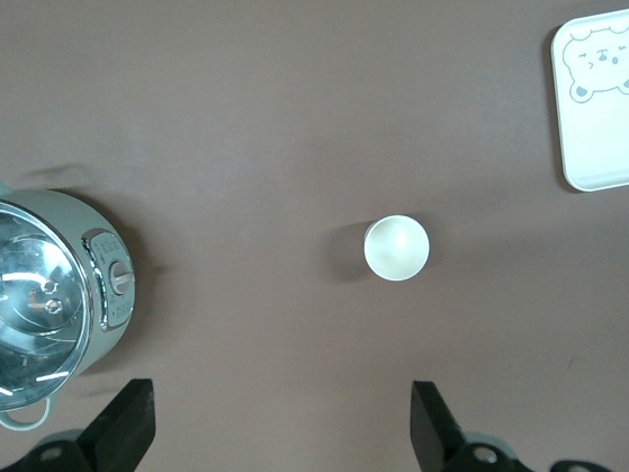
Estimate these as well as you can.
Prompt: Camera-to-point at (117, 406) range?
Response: 13.1 centimeters

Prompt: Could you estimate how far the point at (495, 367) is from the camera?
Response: 62.1 centimeters

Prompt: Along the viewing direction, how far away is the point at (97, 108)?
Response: 57.3 centimeters

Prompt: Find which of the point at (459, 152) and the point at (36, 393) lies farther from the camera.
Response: the point at (459, 152)

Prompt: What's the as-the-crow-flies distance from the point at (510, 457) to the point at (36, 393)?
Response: 54.5 centimeters

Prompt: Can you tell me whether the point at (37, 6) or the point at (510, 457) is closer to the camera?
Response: the point at (510, 457)

